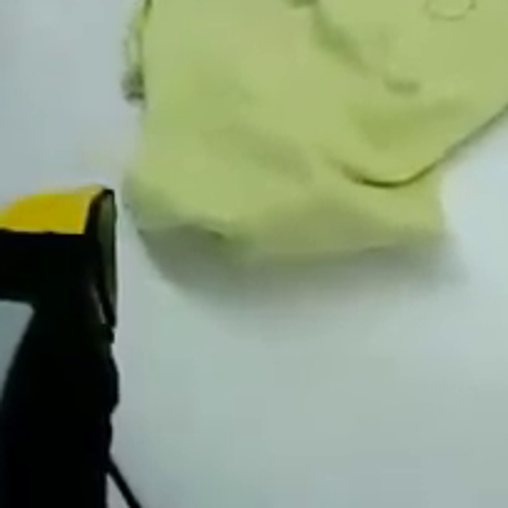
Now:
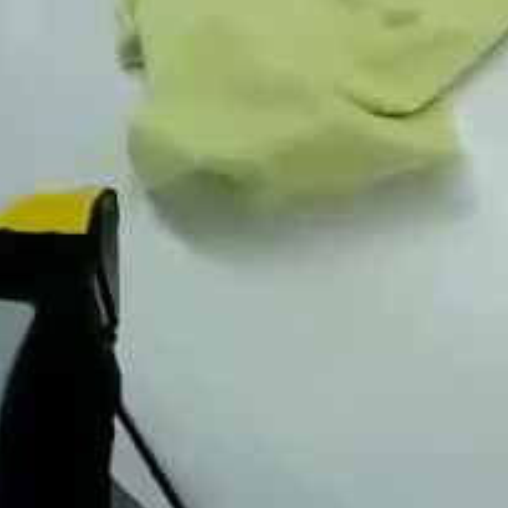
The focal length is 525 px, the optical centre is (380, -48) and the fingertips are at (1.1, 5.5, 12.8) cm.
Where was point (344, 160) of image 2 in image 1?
[333, 230]
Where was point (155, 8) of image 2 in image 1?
[161, 49]
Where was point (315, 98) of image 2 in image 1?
[308, 167]
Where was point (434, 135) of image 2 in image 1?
[424, 211]
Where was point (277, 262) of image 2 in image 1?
[265, 317]
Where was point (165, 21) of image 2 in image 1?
[169, 65]
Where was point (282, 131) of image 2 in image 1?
[273, 196]
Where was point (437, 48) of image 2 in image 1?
[435, 117]
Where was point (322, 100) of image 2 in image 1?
[315, 171]
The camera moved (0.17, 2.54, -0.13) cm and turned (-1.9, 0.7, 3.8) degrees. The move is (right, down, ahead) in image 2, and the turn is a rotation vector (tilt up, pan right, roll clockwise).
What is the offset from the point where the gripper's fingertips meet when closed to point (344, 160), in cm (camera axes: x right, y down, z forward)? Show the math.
In image 1: (333, 230)
Lens distortion: too large to triangulate
Estimated depth ~ 18.9 cm
Right of the camera ~ -1.4 cm
Down from the camera ~ 7.9 cm
From the fingertips = (right, down, depth) - fingertips = (-1.4, 7.9, 18.9) - (1.1, 5.5, 12.8) = (-2.5, 2.4, 6.1) cm
If I closed now, would that point be between the fingertips? no
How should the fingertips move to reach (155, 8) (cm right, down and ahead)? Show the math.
In image 1: (161, 49)
Lens distortion: too large to triangulate
Estimated depth ~ 32.9 cm
Right of the camera ~ -15.2 cm
Down from the camera ~ 3.8 cm
From the fingertips = (right, down, depth) - fingertips = (-15.2, 3.8, 32.9) - (1.1, 5.5, 12.8) = (-16.3, -1.7, 20.1) cm
If I closed now, would that point be between the fingertips? no
